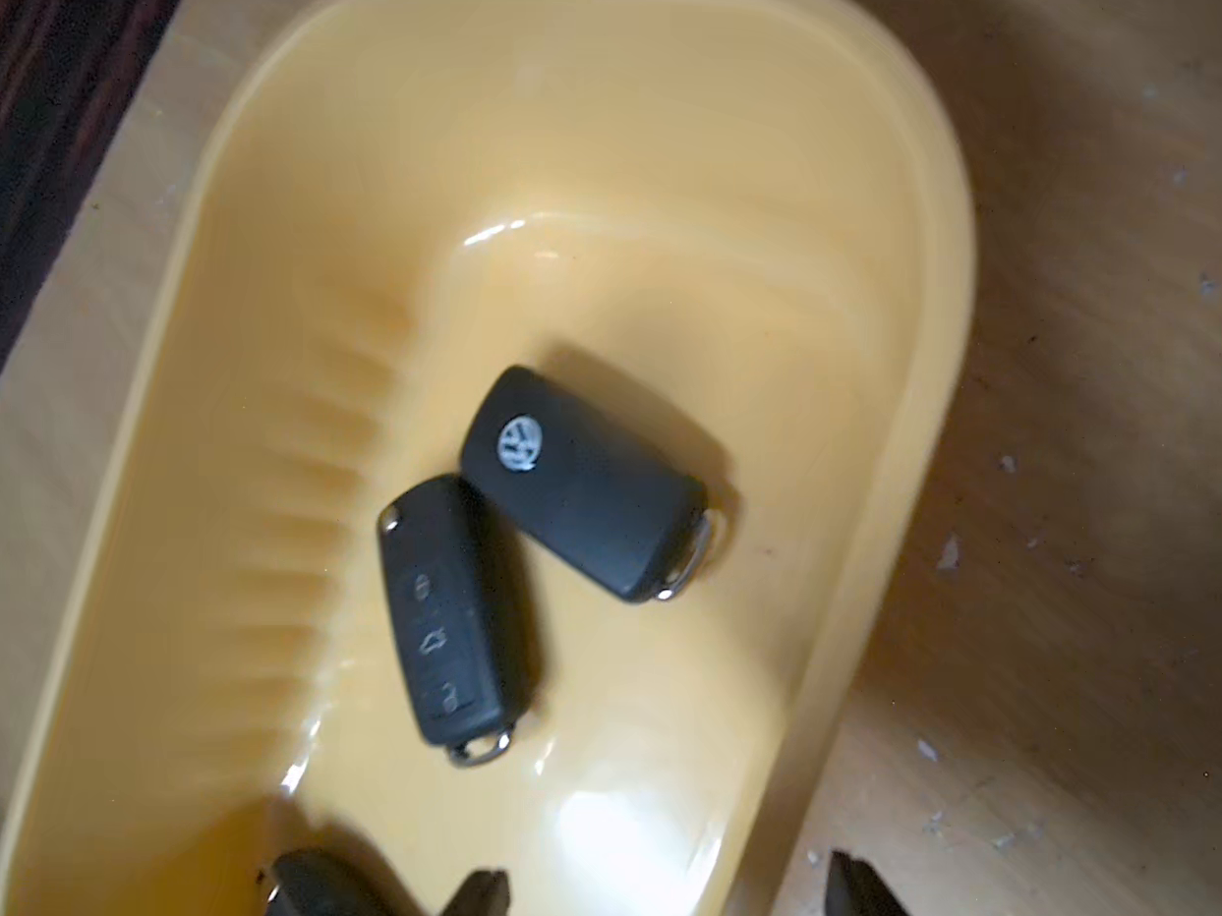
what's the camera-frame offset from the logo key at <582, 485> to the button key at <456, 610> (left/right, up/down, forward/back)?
3.3 cm left, 2.9 cm down, 1.1 cm forward.

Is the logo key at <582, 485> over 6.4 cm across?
No.

